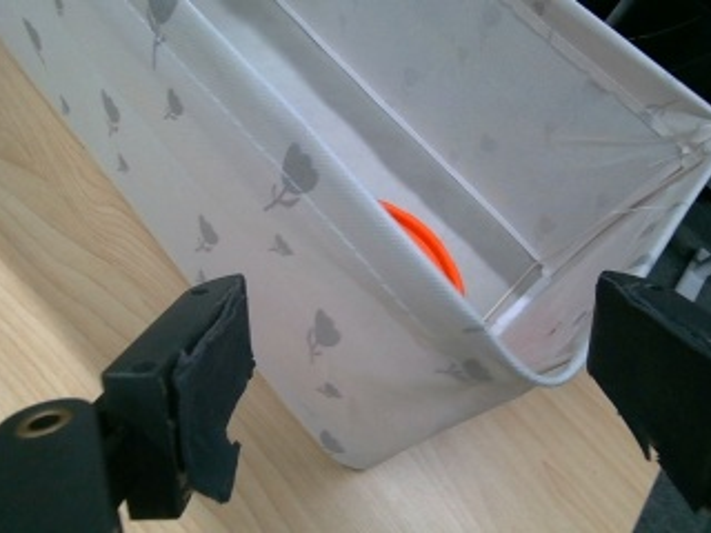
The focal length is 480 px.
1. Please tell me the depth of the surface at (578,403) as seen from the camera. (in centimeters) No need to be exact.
39 centimeters
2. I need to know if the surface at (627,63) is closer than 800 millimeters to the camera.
yes
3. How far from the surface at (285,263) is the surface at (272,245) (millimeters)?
10 millimeters
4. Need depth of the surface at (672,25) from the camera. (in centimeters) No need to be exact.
148 centimeters
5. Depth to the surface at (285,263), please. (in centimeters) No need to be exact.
23 centimeters
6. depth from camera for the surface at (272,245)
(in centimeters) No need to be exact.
23 centimeters
